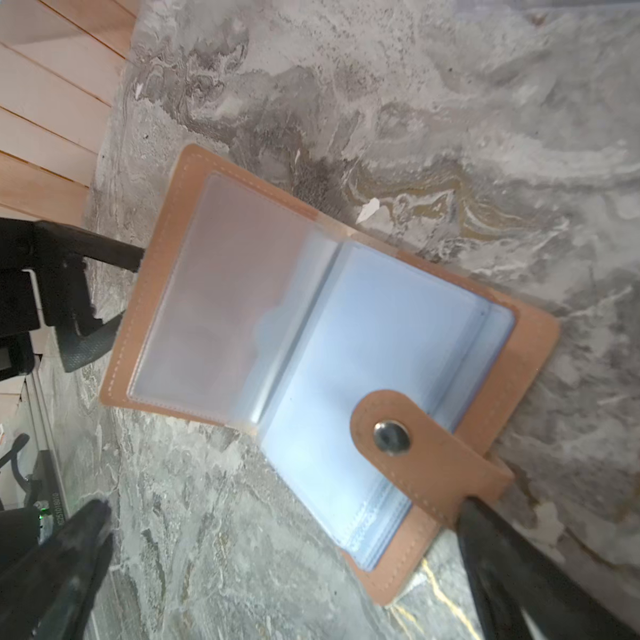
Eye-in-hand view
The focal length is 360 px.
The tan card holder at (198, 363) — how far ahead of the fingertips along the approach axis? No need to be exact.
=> 6 cm
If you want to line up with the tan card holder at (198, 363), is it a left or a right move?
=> left
